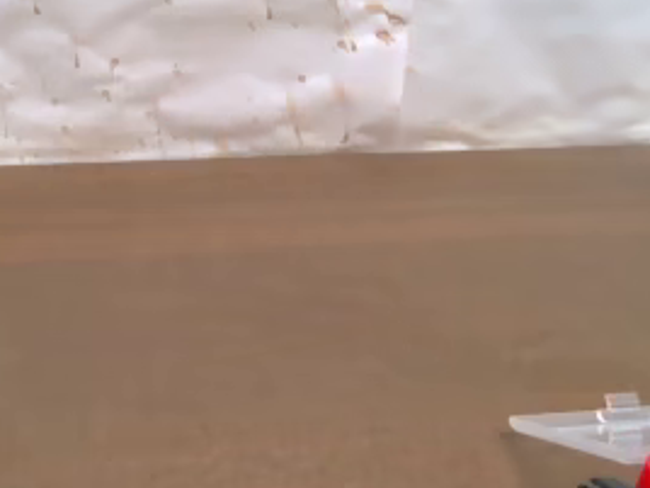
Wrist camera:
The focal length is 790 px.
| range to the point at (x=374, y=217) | 0.566 metres |
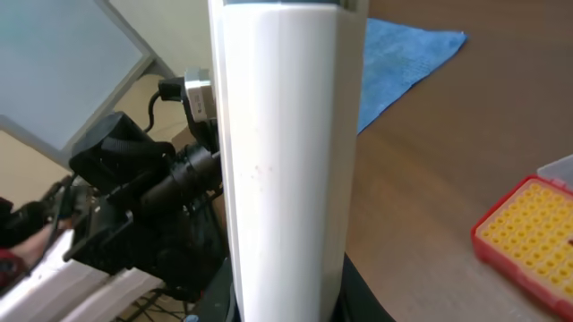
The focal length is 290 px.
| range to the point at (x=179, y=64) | 1.709 metres |
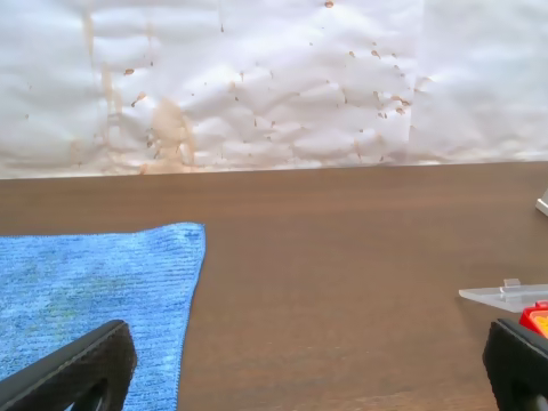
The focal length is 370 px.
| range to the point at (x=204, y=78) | 0.565 metres |
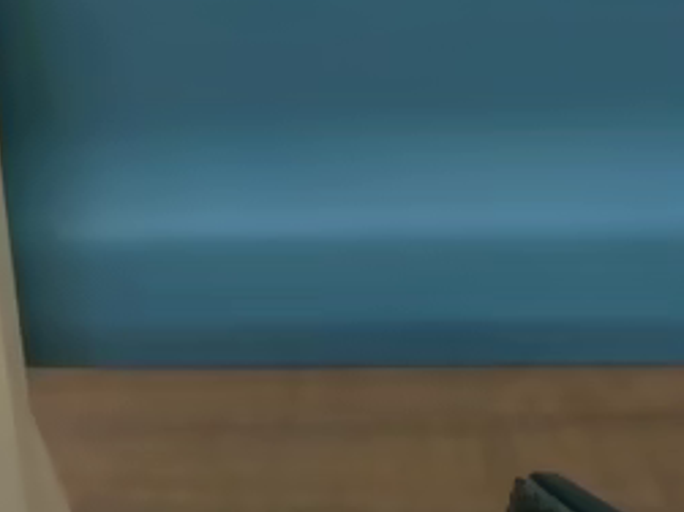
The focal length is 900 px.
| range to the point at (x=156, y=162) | 0.107 metres |
